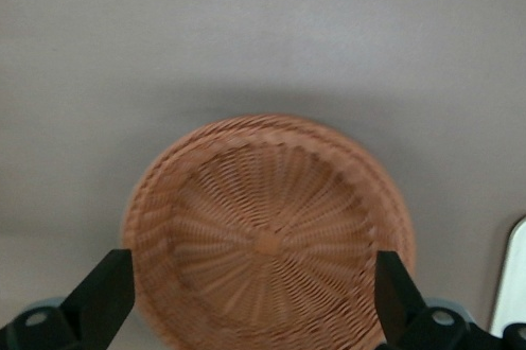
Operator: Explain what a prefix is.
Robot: A prefix is a group of letters added to the start of a word to change its meaning.
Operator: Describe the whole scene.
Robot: A round, reddish-brown woven basket sits on a plain grey surface, seen from above. Two black gripper fingers reach in from the lower corners, and part of a pale object with rounded corners shows at the right edge.
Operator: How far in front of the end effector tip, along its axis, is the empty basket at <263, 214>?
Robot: 26.7 cm
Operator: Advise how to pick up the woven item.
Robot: Grip its rim gently.
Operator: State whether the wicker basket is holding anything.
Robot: The wicker basket is empty.
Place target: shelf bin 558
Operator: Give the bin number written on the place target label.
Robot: Bin 558
